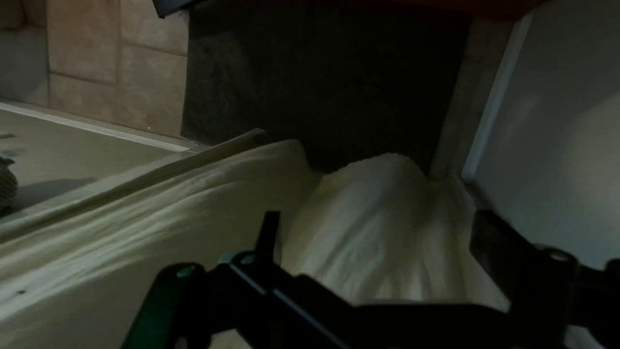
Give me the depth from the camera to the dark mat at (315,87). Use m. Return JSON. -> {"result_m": 1.14}
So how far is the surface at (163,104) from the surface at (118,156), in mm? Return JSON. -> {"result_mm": 298}
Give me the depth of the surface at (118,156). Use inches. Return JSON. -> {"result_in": 41}
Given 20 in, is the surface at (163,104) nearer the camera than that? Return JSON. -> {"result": false}
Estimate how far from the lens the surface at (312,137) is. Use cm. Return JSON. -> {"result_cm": 119}
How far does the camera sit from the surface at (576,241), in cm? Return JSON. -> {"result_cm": 51}
